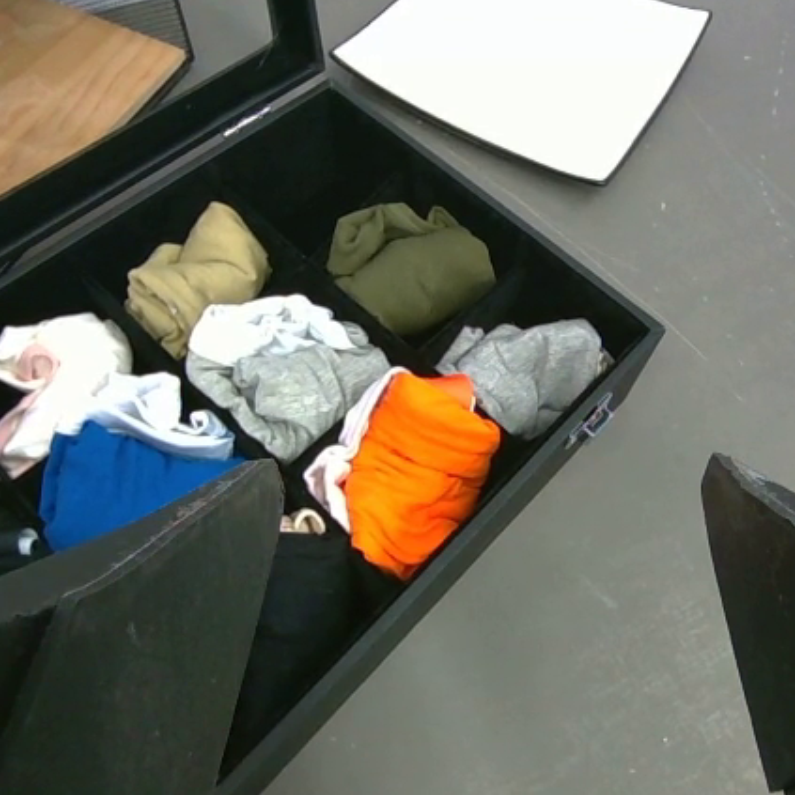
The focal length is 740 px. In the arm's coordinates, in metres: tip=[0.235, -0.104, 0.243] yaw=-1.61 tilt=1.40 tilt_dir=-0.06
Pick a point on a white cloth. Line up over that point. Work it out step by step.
White cloth: pixel (275, 326)
Going straight down, the gripper lands at: (445, 667)
Offset right in the image: about -0.089 m
Offset up in the image: about 0.145 m
Image right, in the arm's axes = (cos(yaw), sin(yaw)) = (cos(-1.61), sin(-1.61)) = (-0.039, -0.999)
Image up, in the arm's axes = (-sin(yaw), cos(yaw)) = (0.999, -0.039)
Move = offset right * image right + offset up * image up = -0.089 * (-0.039, -0.999) + 0.145 * (0.999, -0.039) = (0.148, 0.083) m
New position = tip + move = (0.235, -0.104) + (0.148, 0.083) = (0.383, -0.021) m
Length of the move = sqrt(0.148^2 + 0.083^2) = 0.170 m
Lined up already (within 0.02 m)? 0.170 >= 0.02, so no
